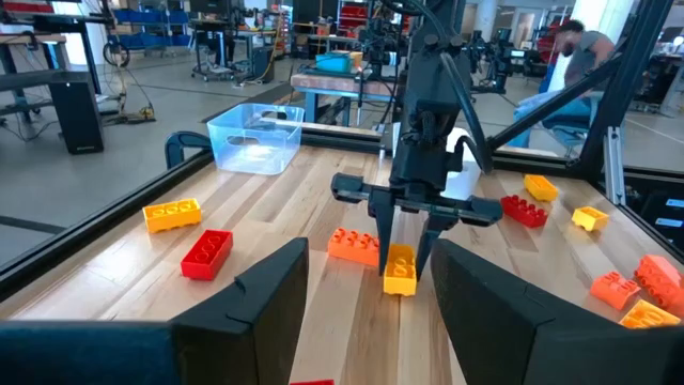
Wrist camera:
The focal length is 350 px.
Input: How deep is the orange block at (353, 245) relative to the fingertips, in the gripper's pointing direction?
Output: The orange block at (353, 245): 265 mm.
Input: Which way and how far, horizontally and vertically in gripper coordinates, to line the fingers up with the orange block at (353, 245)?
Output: Go 1 mm left and 138 mm down.
